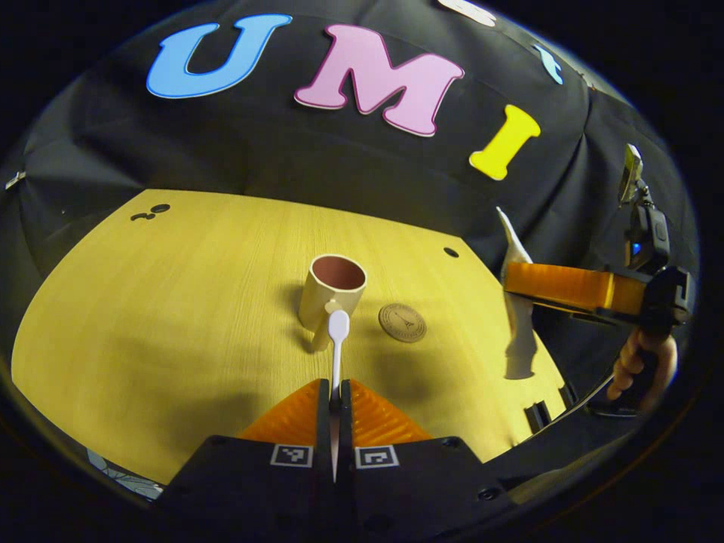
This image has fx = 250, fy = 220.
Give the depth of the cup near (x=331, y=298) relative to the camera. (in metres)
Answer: 0.277m.
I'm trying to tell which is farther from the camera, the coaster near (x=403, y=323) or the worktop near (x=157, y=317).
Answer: The coaster.
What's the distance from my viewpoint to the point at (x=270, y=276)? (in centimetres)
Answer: 39.5cm.
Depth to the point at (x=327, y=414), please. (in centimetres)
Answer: 9.3cm.
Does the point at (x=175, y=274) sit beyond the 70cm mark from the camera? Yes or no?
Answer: No.
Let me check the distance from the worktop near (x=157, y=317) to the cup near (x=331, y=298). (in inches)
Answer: 10.0in.
